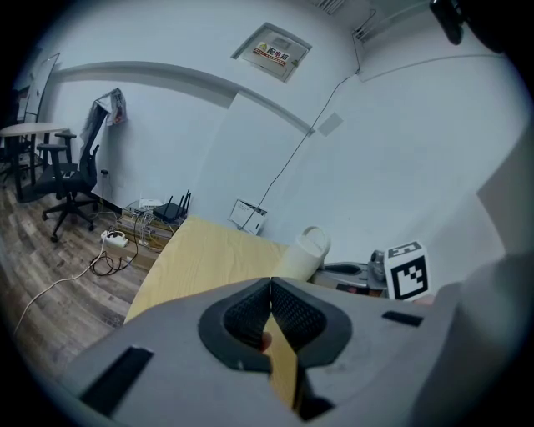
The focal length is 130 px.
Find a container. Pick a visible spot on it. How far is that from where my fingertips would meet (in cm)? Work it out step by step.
Where the fingertips would meet: pixel (277, 271), depth: about 11.0 cm
Container: pixel (304, 253), depth: about 17.4 cm
Ahead = object depth - fingertip depth = 17.4 - 11.0 = 6.4 cm
Right of the fingertips: about 4.4 cm
Down from the fingertips: about 0.3 cm
Total distance = sqrt(ahead^2 + right^2 + down^2) = sqrt(6.4^2 + 4.4^2 + 0.3^2) = 7.8 cm
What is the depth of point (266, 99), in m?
0.71
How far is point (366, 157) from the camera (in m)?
0.50
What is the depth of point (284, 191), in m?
1.05
